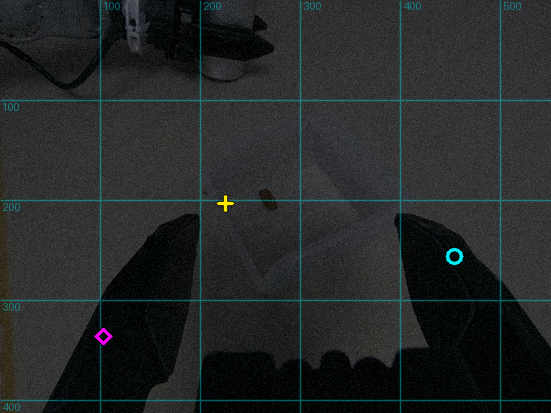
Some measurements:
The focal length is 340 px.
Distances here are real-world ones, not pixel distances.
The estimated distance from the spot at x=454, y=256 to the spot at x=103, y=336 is 0.087 m.
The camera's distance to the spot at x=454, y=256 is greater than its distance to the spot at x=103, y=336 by 0.021 m.
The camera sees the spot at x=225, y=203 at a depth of 0.219 m.
